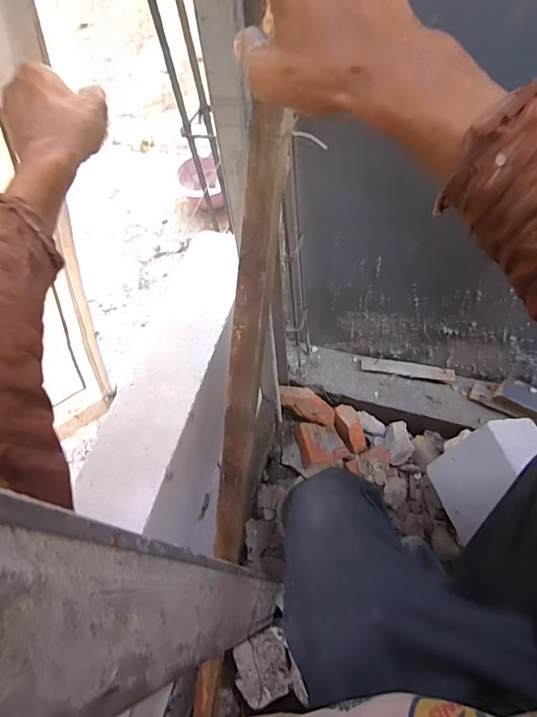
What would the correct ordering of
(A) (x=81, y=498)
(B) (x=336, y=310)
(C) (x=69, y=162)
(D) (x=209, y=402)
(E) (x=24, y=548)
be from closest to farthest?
(E) (x=24, y=548) < (C) (x=69, y=162) < (A) (x=81, y=498) < (D) (x=209, y=402) < (B) (x=336, y=310)

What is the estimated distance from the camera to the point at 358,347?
39.46 inches

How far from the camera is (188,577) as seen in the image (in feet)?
0.870

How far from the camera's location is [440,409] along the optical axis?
0.967 m

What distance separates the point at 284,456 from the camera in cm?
101.4

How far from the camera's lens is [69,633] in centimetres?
14.5

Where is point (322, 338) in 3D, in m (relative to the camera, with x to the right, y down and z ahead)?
(0.136, -0.051, 1.038)

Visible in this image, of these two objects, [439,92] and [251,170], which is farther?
[251,170]

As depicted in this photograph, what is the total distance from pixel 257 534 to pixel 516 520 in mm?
566

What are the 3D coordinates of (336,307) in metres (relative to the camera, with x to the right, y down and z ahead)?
(0.147, -0.111, 0.889)

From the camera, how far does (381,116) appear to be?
0.701ft

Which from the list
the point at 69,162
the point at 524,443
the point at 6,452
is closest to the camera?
the point at 6,452

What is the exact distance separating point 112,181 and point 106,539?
7.347 feet

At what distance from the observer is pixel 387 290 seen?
0.792 meters

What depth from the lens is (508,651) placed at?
1.472 feet

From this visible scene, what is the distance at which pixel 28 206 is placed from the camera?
300 mm

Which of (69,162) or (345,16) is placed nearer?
(345,16)

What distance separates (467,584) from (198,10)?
2.510 feet

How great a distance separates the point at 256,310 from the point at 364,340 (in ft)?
1.958

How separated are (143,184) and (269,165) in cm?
189.1

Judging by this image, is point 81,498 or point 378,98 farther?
point 81,498

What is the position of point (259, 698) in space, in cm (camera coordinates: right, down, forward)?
(-1.8, 65.6, 79.4)

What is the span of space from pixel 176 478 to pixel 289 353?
57.8 centimetres
